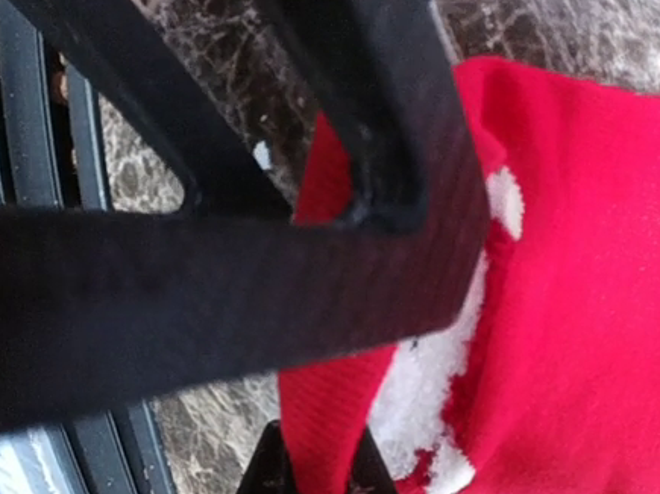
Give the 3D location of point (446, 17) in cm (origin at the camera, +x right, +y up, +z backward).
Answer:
(1.8, 3.5, -7.3)

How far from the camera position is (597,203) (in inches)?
2.69

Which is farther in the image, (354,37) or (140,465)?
(140,465)

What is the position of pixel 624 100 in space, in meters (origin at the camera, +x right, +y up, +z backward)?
(0.042, 0.021, -0.064)

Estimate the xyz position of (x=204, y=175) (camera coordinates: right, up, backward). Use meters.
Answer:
(-0.018, 0.010, -0.073)

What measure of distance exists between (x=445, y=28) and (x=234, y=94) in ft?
0.131

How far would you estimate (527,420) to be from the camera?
8.0 cm

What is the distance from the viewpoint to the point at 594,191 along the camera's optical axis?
0.068 meters

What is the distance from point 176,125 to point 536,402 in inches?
2.78

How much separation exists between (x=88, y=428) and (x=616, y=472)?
0.144 m

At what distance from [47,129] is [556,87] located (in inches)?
4.46

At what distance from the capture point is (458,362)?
0.082 metres

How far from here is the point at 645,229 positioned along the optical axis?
66 millimetres

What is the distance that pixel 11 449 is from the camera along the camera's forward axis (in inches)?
6.72

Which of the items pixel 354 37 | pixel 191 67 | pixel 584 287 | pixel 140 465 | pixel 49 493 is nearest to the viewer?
pixel 354 37

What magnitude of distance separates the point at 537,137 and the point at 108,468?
6.05 inches

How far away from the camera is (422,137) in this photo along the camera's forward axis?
0.146 feet

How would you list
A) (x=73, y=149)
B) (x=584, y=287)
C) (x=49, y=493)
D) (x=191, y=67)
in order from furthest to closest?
(x=49, y=493)
(x=73, y=149)
(x=191, y=67)
(x=584, y=287)

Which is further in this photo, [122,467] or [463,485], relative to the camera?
[122,467]

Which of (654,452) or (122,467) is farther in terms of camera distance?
(122,467)

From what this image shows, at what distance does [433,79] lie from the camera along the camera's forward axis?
0.144 feet

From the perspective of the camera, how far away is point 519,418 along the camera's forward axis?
8.0cm

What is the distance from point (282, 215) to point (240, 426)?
59mm
